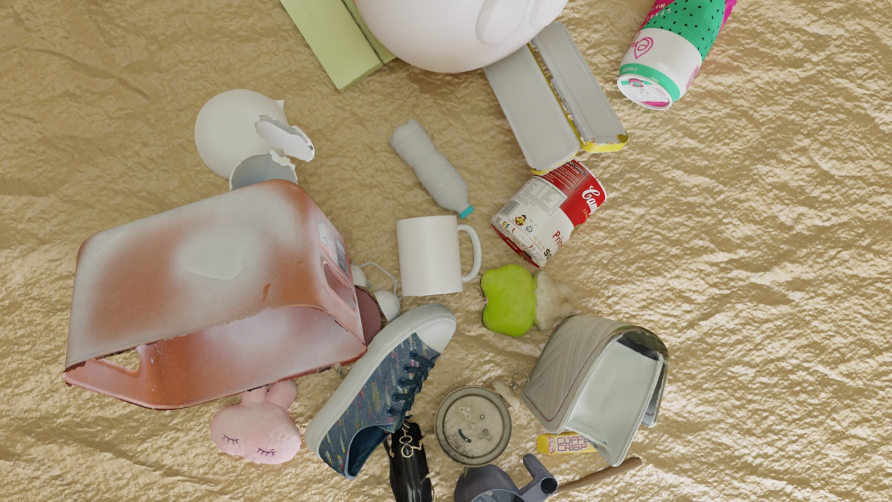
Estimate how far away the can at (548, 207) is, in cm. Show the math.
Endpoints: (587, 167), (510, 248)
Real size ≈ 13.5 cm
Size in pixels = √((587 − 510)² + (248 − 167)²) = 112 px
Focal length ≈ 640 px
Distance = focal length × real size ÷ size in pixels = 640 × 13.5 ÷ 112 = 77.1 cm
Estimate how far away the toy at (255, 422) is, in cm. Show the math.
Endpoints: (210, 430), (299, 430)
Real size ≈ 10.7 cm
Size in pixels = 299 − 210 = 89 px
Distance = focal length × real size ÷ size in pixels = 640 × 10.7 ÷ 89 = 76.9 cm
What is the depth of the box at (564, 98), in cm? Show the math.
Endpoints: (545, 26), (615, 151)
Real size ≈ 17.3 cm
Size in pixels = √((615 − 545)² + (151 − 26)²) = 143 px
Distance = focal length × real size ÷ size in pixels = 640 × 17.3 ÷ 143 = 77.4 cm
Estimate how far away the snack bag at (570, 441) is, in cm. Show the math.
Endpoints: (536, 448), (593, 446)
Real size ≈ 7.3 cm
Size in pixels = √((593 − 536)² + (448 − 446)²) = 57 px
Distance = focal length × real size ÷ size in pixels = 640 × 7.3 ÷ 57 = 82.0 cm
